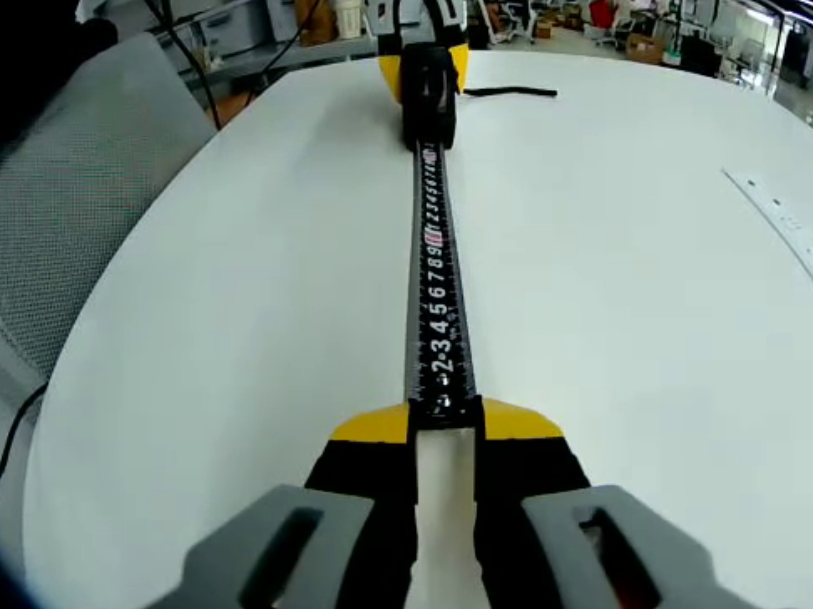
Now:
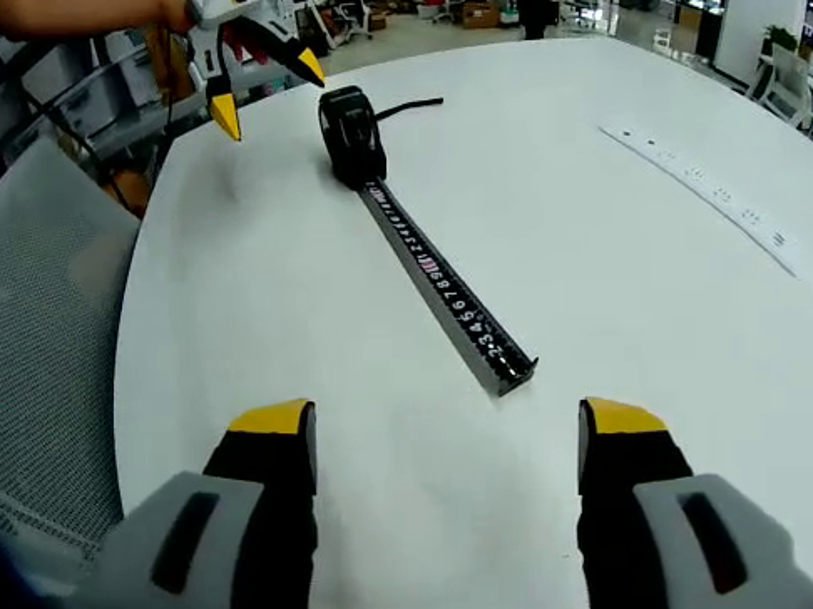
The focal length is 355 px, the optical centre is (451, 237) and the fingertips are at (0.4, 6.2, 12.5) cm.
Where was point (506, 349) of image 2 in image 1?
[456, 369]
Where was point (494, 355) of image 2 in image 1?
[437, 369]
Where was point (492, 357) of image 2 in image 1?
[433, 371]
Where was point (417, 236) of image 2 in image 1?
[442, 207]
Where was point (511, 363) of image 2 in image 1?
[450, 390]
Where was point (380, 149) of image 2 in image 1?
[451, 115]
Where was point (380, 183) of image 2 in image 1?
[440, 149]
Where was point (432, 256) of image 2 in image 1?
[444, 232]
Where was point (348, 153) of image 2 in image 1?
[414, 109]
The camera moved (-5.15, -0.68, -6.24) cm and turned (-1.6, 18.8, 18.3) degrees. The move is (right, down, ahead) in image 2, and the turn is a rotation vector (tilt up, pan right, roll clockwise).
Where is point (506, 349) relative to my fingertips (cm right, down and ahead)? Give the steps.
In image 1: (456, 369)
Lens distortion: small
With the camera's turn undone = (456, 369) rotated by (1.6, -18.8, -18.3) degrees = (380, 372)
Parallax in x = 380 - 506 = -126 px
Pixels from centre = 380 - 451 = -71 px
Depth = (focal length * move right - pixels from centre * move ahead) / parallax = (355 * (-5.15) - (-71) * (-6.24)) / (-126) = (-1828.25 - 443.04) / (-126) = -2271.29 / (-126) = 18.0 cm
Right of the camera: about 2.9 cm
Down from the camera: about 5.9 cm
From the fingertips = (right, down, depth) - fingertips = (2.9, 5.9, 18.0) - (0.4, 6.2, 12.5) = (2.5, -0.3, 5.5) cm
Between the fingers? no
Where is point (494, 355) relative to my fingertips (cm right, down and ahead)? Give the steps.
In image 1: (437, 369)
Lens distortion: small
With the camera's turn undone = (437, 369) rotated by (1.6, -18.8, -18.3) degrees = (361, 381)
Parallax in x = 361 - 494 = -133 px
Pixels from centre = 361 - 451 = -90 px
Depth = (focal length * move right - pixels from centre * move ahead) / parallax = (355 * (-5.15) - (-90) * (-6.24)) / (-133) = (-1828.25 - 561.6) / (-133) = -2389.85 / (-133) = 18.0 cm
Right of the camera: about 2.3 cm
Down from the camera: about 6.3 cm
From the fingertips = (right, down, depth) - fingertips = (2.3, 6.3, 18.0) - (0.4, 6.2, 12.5) = (1.9, 0.1, 5.5) cm
Between the fingers? no
